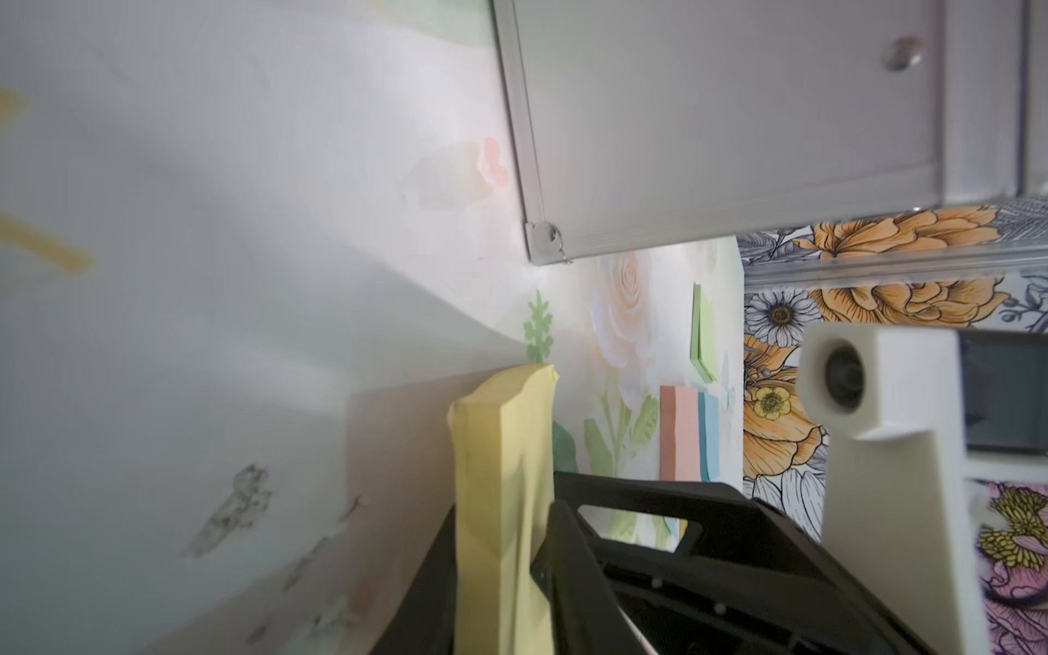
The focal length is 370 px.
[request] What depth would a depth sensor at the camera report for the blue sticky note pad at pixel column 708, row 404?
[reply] From where the picture was taken, the blue sticky note pad at pixel column 708, row 404 is about 14.3 inches away.
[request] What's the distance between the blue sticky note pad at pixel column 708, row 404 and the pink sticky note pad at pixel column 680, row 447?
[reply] Measured in 3D, the distance from the blue sticky note pad at pixel column 708, row 404 to the pink sticky note pad at pixel column 680, row 447 is 4.1 inches.
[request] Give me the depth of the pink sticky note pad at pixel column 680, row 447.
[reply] The pink sticky note pad at pixel column 680, row 447 has a depth from the camera of 11.1 inches.
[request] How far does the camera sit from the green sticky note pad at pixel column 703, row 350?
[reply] The camera is separated from the green sticky note pad at pixel column 703, row 350 by 14.8 inches.
